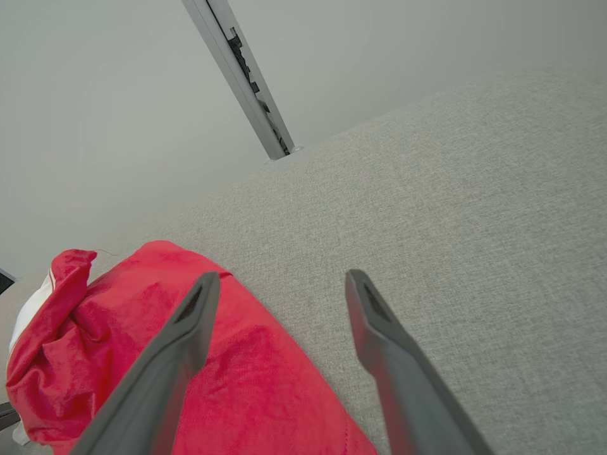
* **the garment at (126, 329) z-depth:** 23.5 cm.
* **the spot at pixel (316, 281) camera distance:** 24.0 cm.
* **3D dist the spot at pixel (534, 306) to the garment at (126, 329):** 27.8 cm.
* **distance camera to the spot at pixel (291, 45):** 61.5 cm.
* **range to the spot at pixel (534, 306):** 17.3 cm.
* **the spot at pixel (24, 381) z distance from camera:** 20.1 cm.
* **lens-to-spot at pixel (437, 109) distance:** 37.5 cm.
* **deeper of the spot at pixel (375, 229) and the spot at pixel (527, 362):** The spot at pixel (375, 229).
